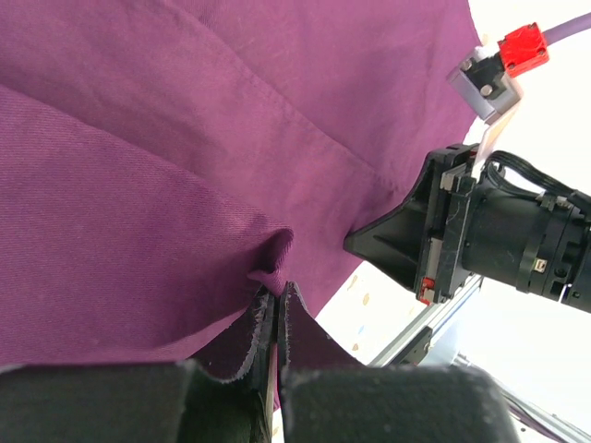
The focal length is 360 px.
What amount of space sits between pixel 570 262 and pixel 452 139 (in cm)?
21.9

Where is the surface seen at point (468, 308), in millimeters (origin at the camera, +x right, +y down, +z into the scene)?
(333, 168, 713)

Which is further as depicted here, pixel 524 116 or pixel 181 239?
pixel 524 116

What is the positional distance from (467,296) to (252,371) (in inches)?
27.53

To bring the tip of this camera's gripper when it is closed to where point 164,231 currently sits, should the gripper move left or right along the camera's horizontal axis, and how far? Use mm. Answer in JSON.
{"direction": "left", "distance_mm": 50}

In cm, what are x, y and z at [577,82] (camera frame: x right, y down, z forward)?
(34.6, -17.8, 44.6)

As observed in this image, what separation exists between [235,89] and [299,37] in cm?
5.5

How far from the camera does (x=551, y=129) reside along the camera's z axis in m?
0.49

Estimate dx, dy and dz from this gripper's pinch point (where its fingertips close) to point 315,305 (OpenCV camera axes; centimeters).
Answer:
(2.0, 4.2, 14.9)

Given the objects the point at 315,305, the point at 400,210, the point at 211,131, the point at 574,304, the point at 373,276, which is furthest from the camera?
the point at 373,276

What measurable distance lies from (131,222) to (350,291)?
0.26m

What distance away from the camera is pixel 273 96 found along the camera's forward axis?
0.19 meters

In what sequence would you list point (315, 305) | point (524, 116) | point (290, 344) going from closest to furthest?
point (290, 344), point (315, 305), point (524, 116)

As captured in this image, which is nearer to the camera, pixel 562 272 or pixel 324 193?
pixel 562 272

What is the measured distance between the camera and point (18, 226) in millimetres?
118

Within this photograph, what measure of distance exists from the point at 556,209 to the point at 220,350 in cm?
20.0

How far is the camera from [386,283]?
0.41 meters

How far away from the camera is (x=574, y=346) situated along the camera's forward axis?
0.61m

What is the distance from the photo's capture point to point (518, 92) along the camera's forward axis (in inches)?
7.51

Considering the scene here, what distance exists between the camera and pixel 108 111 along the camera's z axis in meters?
0.14

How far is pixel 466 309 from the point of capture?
2.311 ft

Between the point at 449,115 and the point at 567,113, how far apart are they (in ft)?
0.78

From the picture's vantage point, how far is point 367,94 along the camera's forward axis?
0.26 meters

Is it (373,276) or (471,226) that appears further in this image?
(373,276)

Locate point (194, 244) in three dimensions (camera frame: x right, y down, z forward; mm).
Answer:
(-48, 9, 161)

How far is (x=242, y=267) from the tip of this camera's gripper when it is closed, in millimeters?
32

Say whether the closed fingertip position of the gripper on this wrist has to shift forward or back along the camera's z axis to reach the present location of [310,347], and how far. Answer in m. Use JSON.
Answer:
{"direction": "back", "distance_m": 0.068}
